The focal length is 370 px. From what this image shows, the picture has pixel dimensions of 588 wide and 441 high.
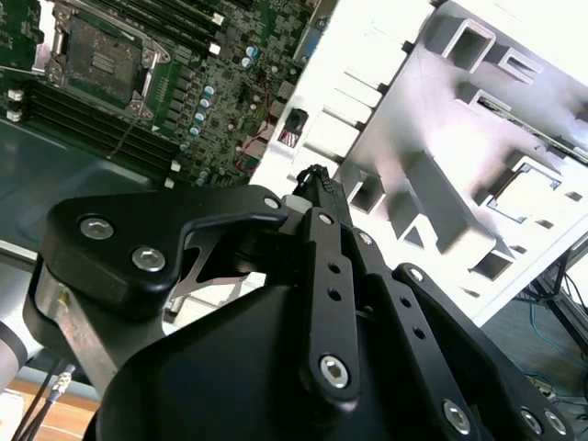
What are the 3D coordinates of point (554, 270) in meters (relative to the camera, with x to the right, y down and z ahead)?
(0.822, 0.166, 1.130)

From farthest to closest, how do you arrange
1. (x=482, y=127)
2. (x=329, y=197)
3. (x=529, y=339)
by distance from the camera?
(x=529, y=339) → (x=482, y=127) → (x=329, y=197)

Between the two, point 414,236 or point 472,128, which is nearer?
point 472,128

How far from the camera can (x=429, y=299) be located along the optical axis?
0.361 feet

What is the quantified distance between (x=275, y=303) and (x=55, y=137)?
14.17 inches

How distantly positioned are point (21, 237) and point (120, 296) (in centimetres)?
23.2

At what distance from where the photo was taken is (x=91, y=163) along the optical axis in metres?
0.348

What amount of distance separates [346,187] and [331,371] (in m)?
0.302

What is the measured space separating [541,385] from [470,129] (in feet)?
6.807

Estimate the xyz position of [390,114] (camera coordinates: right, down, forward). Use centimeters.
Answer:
(9.1, -9.7, 34.2)

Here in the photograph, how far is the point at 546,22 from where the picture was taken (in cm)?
29.6

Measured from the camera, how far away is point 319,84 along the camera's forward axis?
0.172 metres

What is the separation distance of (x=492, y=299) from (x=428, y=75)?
30.6 cm

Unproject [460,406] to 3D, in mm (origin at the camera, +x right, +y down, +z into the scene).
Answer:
(32, 36, 69)

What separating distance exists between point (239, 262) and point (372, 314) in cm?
4.2

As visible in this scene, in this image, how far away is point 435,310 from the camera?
108 mm

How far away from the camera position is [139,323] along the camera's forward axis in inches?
2.93

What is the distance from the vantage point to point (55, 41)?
29.8 cm

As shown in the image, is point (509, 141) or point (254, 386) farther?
point (509, 141)

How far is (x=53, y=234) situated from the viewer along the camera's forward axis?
0.073 meters

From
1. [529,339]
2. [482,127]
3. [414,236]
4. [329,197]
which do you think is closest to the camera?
[329,197]

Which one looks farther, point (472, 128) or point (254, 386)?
point (472, 128)

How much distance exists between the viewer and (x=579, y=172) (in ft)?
1.192
